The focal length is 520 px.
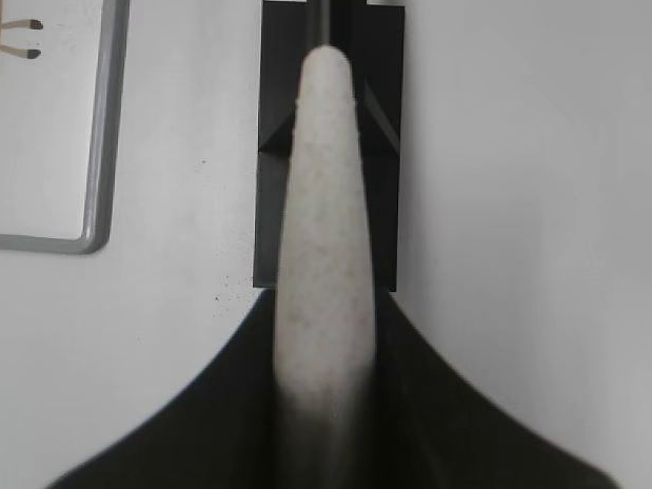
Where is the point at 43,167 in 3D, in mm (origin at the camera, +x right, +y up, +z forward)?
(-152, 42, 281)

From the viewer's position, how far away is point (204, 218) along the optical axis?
0.949ft

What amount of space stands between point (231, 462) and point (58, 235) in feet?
0.85

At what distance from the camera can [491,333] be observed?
11.51 inches

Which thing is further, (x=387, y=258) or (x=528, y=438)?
(x=387, y=258)

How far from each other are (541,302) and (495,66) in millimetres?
135

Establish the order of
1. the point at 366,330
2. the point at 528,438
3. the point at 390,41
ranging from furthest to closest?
1. the point at 390,41
2. the point at 366,330
3. the point at 528,438

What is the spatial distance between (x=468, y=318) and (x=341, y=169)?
214 millimetres

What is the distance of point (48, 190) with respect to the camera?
28.2 cm

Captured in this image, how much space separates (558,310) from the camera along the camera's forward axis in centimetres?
29.2

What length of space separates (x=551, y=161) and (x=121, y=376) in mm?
267

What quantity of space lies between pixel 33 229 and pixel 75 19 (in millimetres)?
115

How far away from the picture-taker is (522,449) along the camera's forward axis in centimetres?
6.3

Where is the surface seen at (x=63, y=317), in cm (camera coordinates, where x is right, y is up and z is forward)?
(-14.4, -4.0, 29.0)

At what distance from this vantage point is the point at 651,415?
11.62 inches

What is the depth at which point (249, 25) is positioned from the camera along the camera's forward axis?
0.934ft

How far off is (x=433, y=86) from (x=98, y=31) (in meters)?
0.18

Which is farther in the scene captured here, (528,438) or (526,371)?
(526,371)

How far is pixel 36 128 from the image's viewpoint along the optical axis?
0.28m

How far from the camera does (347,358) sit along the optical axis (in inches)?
3.42

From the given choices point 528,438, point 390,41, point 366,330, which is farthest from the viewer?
point 390,41

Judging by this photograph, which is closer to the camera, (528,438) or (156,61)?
(528,438)

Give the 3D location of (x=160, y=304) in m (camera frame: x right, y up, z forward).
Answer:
(-0.092, -0.033, 0.291)
